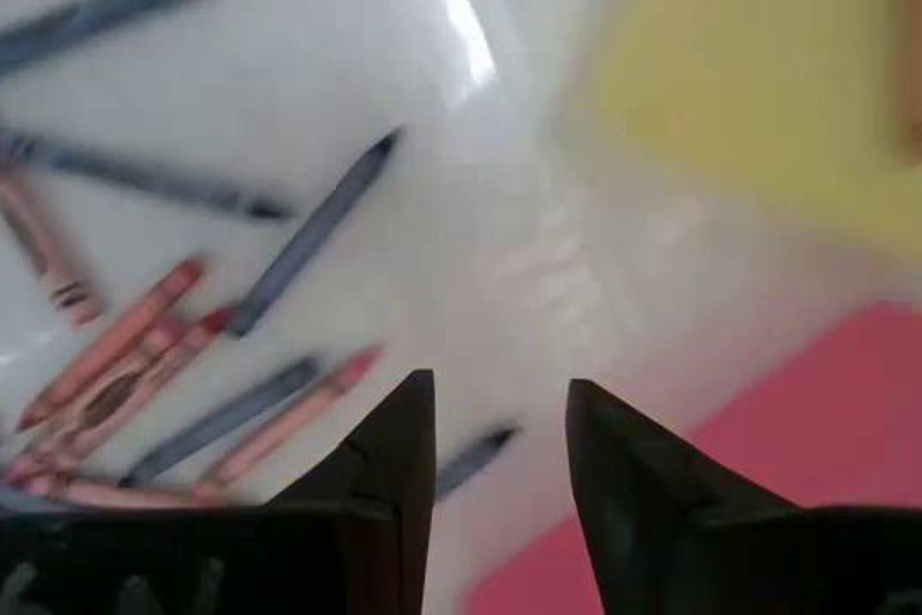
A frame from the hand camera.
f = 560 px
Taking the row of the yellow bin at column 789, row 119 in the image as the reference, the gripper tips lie below it.
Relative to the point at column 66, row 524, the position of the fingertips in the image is higher.
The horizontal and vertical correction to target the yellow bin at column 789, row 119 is 0.106 m to the right and 0.050 m up.
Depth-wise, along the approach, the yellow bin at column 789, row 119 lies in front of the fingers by 0.104 m.
